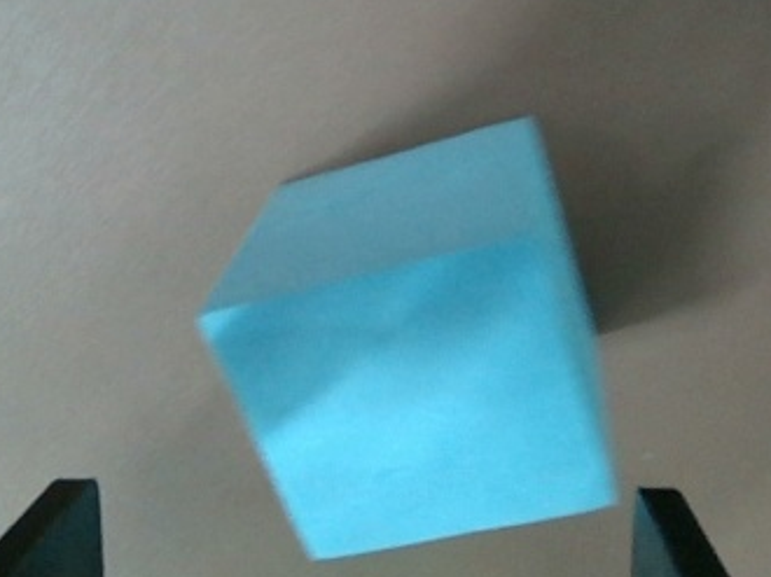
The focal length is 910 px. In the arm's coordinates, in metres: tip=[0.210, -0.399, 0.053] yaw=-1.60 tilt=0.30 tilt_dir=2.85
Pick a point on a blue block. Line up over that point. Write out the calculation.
Blue block: at (400, 332)
Going straight down, the gripper lands at: (373, 507)
Gap right in the picture ~ 0.007 m
Gap up in the picture ~ 0.038 m
Picture right, in the arm's axes = (cos(yaw), sin(yaw)) = (cos(-1.60), sin(-1.60)) = (-0.029, -1.000)
Picture up, in the arm's axes = (-sin(yaw), cos(yaw)) = (1.000, -0.029)
Move = gap right * picture right + gap up * picture up = 0.007 * (-0.029, -1.000) + 0.038 * (1.000, -0.029) = (0.038, -0.008) m
Target = tip + move = (0.210, -0.399) + (0.038, -0.008) = (0.248, -0.407) m
Length of the move = sqrt(0.038**2 + (-0.008)**2) = 0.039 m
Lined up before moving (within 0.02 m)? 0.039 >= 0.02, so no
